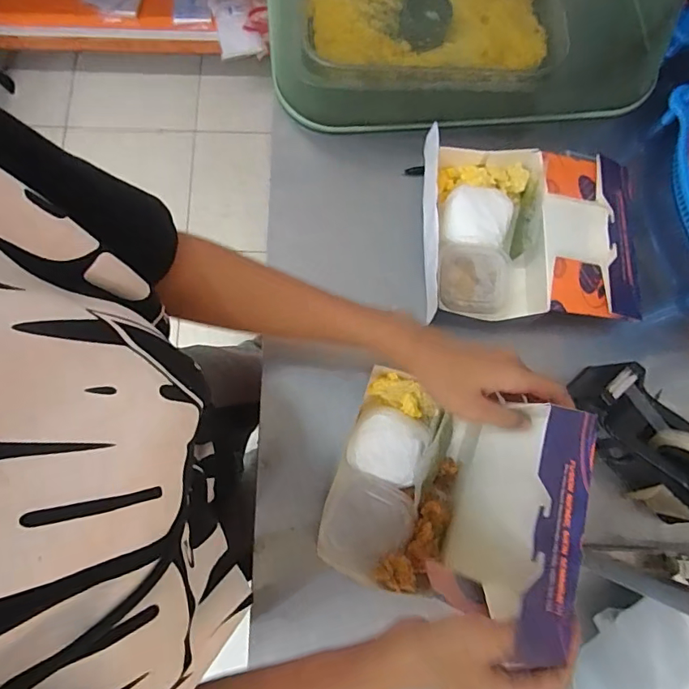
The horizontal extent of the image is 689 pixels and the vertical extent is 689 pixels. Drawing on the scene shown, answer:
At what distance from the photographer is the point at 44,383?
0.202 m

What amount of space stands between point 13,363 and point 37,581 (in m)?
0.083

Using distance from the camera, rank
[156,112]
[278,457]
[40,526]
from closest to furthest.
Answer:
[40,526]
[278,457]
[156,112]

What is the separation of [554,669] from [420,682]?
0.097 metres

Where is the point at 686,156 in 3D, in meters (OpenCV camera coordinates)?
(0.360, -0.198, 0.508)

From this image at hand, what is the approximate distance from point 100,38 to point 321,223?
3.825ft

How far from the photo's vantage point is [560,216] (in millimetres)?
482

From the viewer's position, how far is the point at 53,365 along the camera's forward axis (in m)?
0.206

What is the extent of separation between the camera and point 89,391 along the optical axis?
0.220m

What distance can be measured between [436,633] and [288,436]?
23.1cm

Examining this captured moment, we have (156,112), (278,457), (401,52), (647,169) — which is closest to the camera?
(278,457)

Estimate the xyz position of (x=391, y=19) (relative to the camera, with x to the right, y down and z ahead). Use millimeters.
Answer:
(55, -374, 556)

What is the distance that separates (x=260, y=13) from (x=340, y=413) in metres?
1.127

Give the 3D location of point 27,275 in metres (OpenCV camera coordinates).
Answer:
(-0.147, -0.032, 0.223)

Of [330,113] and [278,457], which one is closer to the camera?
[278,457]

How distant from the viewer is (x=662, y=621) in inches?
14.88

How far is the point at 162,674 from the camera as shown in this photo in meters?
0.240

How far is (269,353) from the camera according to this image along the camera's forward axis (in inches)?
20.53

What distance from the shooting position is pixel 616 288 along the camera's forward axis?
19.33 inches

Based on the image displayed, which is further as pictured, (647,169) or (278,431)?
(647,169)

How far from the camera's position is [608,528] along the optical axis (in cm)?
49.5

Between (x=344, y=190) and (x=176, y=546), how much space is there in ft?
1.451
